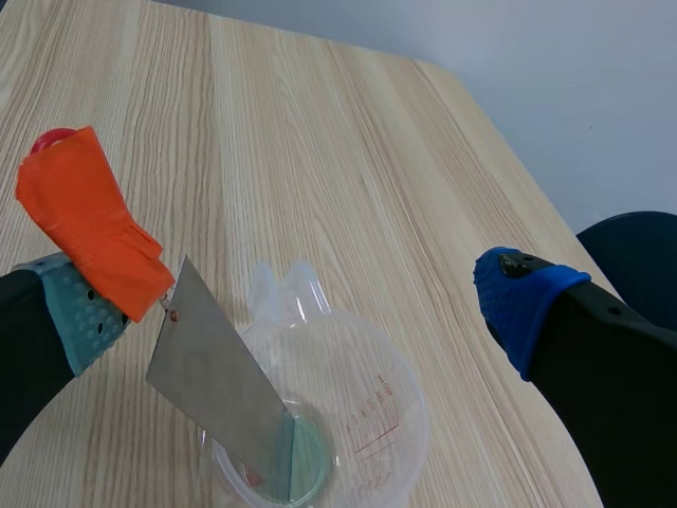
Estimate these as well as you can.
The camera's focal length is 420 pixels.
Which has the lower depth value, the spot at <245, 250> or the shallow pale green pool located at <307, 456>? the shallow pale green pool located at <307, 456>
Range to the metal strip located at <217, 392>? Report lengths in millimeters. 146 mm
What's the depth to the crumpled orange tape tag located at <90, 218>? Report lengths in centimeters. 9.0 cm
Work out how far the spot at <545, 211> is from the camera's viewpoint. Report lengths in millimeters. 488 mm
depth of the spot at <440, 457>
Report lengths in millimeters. 256 mm
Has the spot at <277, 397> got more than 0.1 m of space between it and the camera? yes
